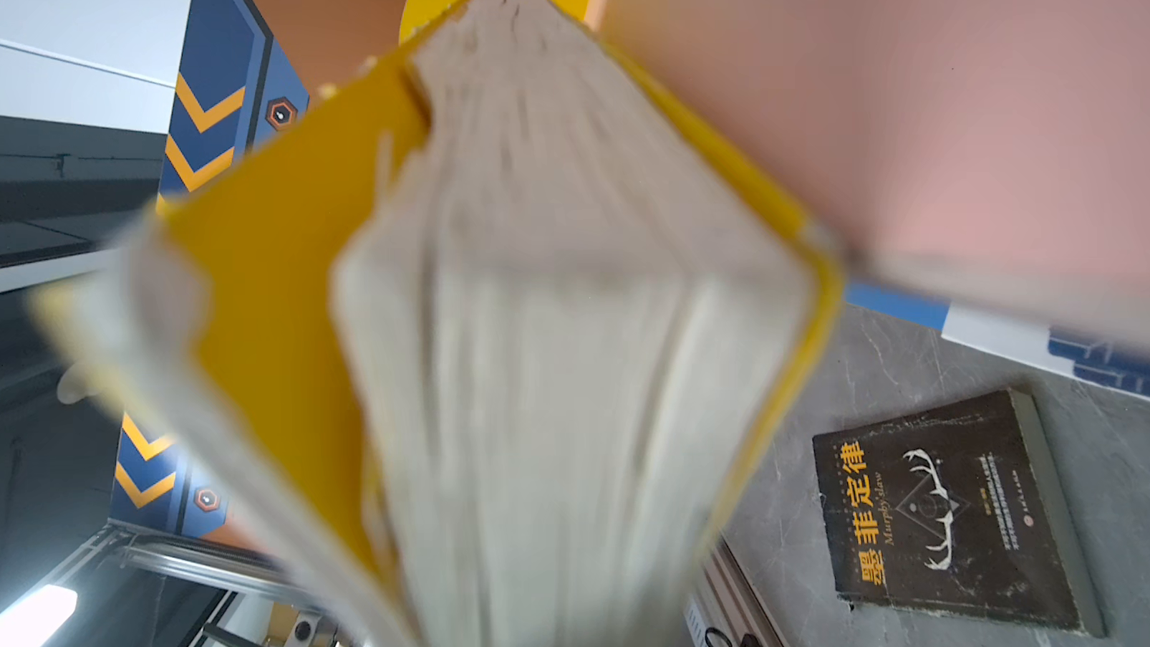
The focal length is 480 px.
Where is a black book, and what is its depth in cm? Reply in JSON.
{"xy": [943, 501], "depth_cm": 40.5}
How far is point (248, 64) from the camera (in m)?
0.69
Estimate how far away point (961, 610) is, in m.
0.37
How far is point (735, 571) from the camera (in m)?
0.67
